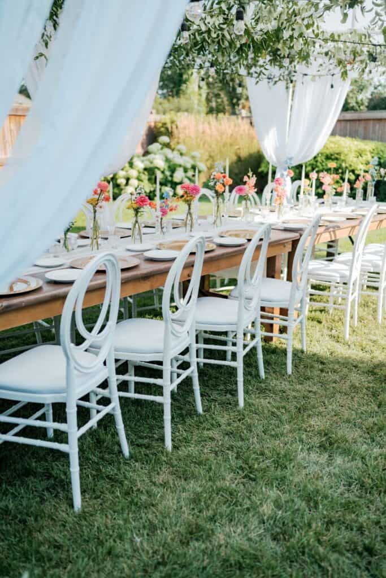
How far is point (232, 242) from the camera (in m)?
3.435
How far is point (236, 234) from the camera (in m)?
3.732
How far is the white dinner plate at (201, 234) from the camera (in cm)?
378.1
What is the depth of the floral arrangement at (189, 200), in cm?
356.6
